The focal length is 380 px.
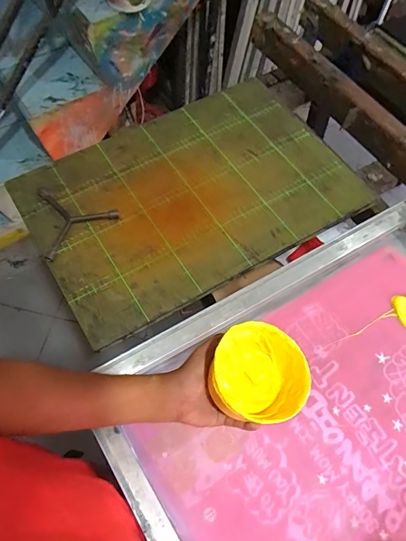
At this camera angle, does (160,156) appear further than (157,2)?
No

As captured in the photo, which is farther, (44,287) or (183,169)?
(44,287)

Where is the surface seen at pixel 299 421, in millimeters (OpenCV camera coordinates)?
(141, 223, 546)

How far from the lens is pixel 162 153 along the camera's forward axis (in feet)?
2.60

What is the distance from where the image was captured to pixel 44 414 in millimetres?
380

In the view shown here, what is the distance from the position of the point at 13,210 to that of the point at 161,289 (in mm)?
1138

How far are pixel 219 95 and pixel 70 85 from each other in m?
0.80

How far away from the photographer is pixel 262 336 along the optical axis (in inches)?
17.93

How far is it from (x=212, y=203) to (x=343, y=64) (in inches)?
19.39

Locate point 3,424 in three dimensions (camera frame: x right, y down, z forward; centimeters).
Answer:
(-21.3, 16.3, 36.5)

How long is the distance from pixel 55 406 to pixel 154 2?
140.7 centimetres

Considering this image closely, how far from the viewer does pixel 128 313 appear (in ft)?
1.99

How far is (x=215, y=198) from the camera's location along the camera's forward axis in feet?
2.46

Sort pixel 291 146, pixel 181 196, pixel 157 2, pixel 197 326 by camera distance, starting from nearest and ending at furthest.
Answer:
pixel 197 326, pixel 181 196, pixel 291 146, pixel 157 2

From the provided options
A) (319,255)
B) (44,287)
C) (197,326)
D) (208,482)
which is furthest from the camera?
(44,287)

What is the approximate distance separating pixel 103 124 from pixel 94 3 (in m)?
0.37

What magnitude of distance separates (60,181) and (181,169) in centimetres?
23.6

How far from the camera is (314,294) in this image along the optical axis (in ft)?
2.14

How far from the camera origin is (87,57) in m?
1.37

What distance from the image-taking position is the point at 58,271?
646 mm

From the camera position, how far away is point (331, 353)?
1.986 feet

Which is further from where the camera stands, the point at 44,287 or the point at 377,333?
the point at 44,287

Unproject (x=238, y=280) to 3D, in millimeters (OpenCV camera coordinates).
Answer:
(59, 21, 661)
